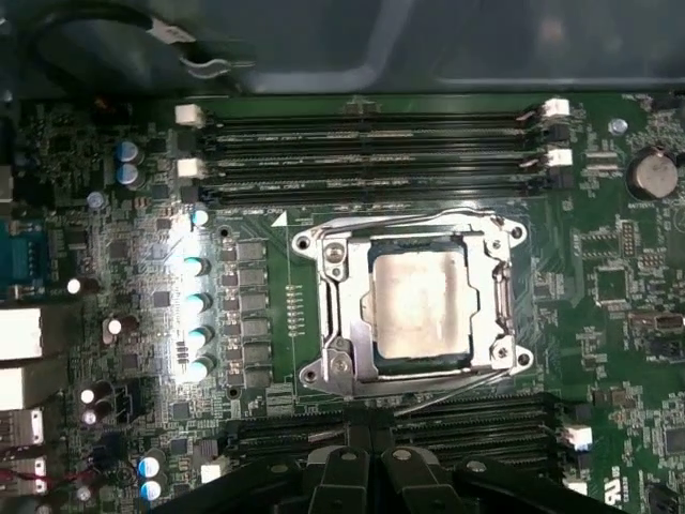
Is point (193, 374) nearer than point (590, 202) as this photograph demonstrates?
Yes

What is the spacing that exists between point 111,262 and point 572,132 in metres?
0.21

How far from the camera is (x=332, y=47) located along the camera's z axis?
6.07 inches

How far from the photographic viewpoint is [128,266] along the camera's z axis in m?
0.17

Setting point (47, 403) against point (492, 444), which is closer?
point (47, 403)

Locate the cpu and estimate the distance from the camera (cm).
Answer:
[420, 307], 17.8 cm

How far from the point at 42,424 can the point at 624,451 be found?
9.77 inches

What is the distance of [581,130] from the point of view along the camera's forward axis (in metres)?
0.20

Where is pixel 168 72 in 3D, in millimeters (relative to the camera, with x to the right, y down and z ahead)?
(-65, -72, 159)

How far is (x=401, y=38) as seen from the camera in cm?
14.5

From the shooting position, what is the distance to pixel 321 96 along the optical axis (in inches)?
7.14

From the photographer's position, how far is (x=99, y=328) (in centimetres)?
17.3

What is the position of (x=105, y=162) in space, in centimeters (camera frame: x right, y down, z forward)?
(-9.7, -4.2, 17.4)

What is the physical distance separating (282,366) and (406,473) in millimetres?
90

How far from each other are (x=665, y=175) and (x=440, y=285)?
0.388 feet

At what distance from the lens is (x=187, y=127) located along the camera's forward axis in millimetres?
169

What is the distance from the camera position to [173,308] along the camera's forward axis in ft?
0.58

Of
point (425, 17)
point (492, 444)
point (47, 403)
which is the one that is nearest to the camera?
point (425, 17)
